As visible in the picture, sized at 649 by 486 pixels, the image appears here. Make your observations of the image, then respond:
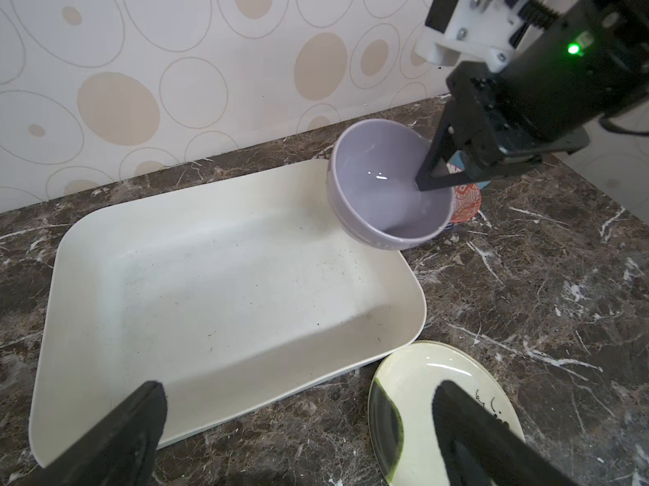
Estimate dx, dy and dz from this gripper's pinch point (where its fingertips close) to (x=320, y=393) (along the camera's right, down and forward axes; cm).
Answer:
(0.4, 10.4, 20.8)

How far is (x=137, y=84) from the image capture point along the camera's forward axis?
1.222ft

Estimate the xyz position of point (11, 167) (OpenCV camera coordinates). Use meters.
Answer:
(-0.463, -0.105, 0.361)

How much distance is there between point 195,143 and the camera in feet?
1.55

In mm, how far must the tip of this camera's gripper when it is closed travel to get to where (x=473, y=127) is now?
180

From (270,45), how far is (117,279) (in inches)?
15.61

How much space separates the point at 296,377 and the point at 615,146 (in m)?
0.67

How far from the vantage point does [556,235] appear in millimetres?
456

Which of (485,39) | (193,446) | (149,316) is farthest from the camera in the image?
(149,316)

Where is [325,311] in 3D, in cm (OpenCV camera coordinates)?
(0.0, 8.1, 34.8)

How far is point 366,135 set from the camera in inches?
10.49

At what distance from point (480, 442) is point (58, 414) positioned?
312mm

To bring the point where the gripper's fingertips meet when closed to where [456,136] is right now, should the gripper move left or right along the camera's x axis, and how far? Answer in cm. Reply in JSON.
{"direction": "right", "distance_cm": 10.0}

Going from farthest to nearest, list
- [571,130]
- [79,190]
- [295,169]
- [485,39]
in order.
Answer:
1. [79,190]
2. [295,169]
3. [485,39]
4. [571,130]

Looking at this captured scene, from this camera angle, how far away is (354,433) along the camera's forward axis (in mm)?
287

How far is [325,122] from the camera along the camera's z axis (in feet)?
1.89

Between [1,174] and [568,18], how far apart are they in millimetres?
640

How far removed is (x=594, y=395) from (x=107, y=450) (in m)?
0.46

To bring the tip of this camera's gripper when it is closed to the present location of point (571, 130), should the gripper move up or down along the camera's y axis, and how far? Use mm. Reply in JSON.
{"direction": "up", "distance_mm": 114}

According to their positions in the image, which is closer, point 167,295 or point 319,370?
point 319,370

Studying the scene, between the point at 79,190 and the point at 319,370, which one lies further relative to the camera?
the point at 79,190

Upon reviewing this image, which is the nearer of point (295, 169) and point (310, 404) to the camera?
point (310, 404)

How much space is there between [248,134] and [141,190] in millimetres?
212

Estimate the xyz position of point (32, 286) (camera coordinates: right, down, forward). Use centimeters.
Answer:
(-38.7, 5.4, 32.6)

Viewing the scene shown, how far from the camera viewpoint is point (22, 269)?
1.102 ft

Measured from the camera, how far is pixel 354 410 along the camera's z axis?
297 millimetres

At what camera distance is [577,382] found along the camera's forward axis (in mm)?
340
